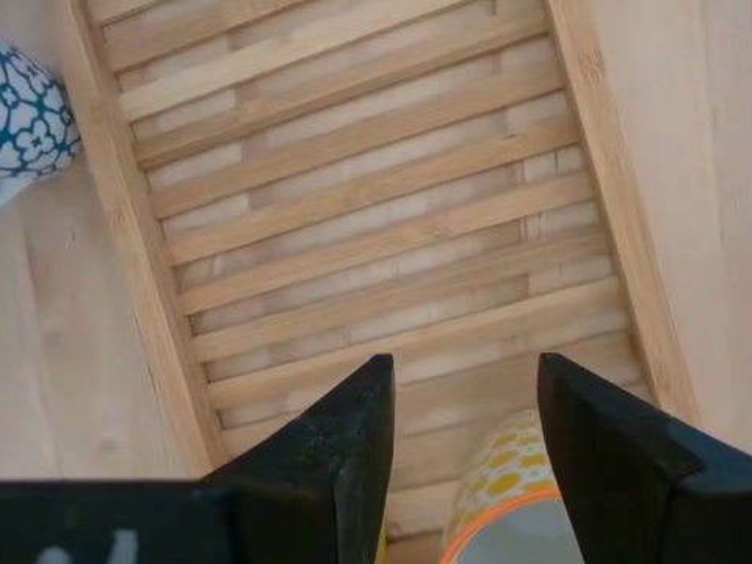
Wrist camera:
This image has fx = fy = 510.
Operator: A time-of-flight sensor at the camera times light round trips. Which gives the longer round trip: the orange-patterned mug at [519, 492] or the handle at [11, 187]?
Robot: the handle
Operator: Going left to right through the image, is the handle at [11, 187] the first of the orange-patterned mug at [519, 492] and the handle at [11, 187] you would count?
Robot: yes
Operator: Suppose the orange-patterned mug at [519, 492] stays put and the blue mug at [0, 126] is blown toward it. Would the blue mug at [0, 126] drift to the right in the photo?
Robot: yes
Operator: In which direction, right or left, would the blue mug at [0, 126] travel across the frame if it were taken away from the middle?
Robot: left
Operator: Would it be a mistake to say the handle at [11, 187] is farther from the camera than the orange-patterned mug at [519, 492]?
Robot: no
